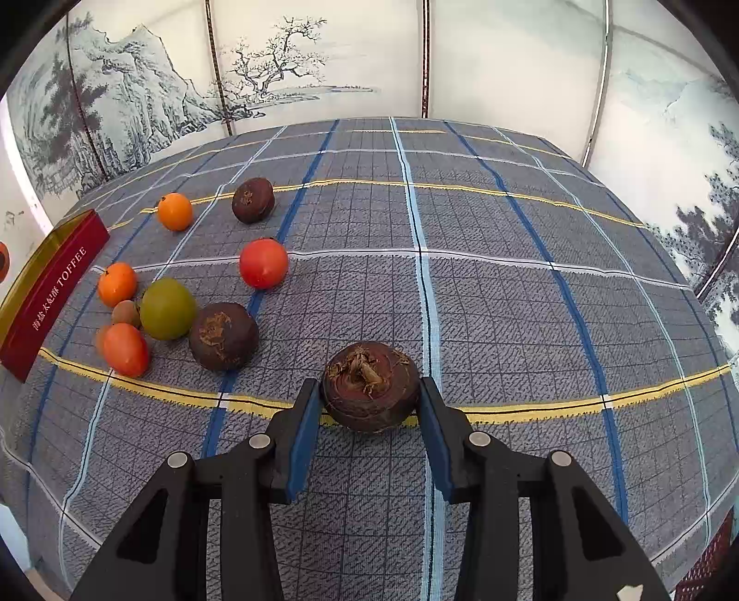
What's the range from the camera to the spot at 584,163?
around 21.6 inches
Let me check the distance from the spot at 243,510 to the spot at 505,242.
around 8.7 inches
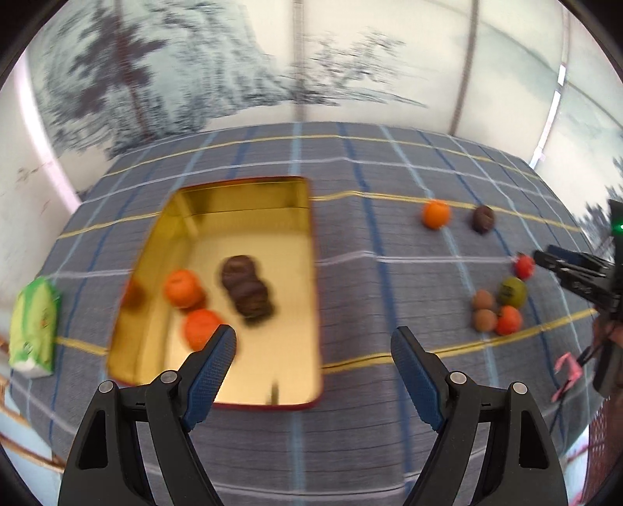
What's the range from the camera to the spot at 377,252?
around 10.2 inches
Let me check the distance from the spot at 220,257 to the spot at 390,310.
around 7.4 inches
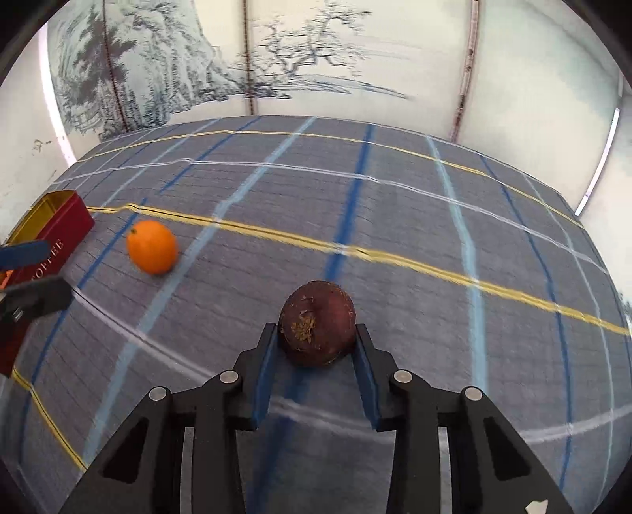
What's the range from the camera to the spot at 281,319?
around 4.5 inches
Let me check the distance from the spot at 269,407 to the spot at 299,124.
around 15.7 inches
